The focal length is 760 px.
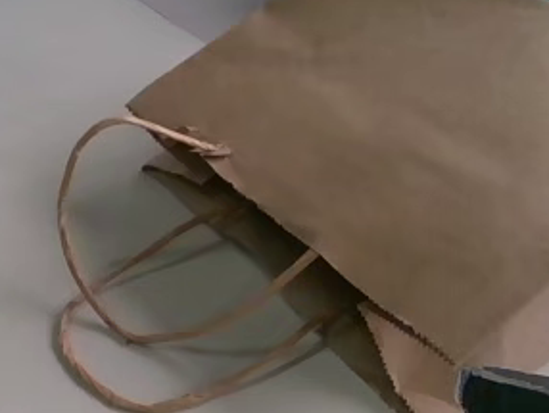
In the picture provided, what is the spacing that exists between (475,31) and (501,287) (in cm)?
13.3

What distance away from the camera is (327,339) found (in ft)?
0.996

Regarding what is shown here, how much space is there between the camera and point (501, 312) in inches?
9.97

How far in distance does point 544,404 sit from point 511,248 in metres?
0.184

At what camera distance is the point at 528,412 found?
92mm

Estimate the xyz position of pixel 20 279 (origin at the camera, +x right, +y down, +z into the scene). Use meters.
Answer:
(-0.109, 0.031, 0.314)

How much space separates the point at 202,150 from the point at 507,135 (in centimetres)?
11.9

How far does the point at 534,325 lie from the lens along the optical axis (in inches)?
11.65

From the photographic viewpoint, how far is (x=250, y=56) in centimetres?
36.5

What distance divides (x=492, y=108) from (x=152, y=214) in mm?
151

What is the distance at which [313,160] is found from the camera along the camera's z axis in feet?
1.027

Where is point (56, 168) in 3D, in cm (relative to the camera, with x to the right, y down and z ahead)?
(-11.0, -2.0, 37.7)

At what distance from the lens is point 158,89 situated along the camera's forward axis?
36.1cm

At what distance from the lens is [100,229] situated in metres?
0.344

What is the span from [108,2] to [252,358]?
1.067ft

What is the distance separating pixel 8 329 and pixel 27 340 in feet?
0.035

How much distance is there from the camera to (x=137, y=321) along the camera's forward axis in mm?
301

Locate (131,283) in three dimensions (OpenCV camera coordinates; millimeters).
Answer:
(-61, 33, 318)
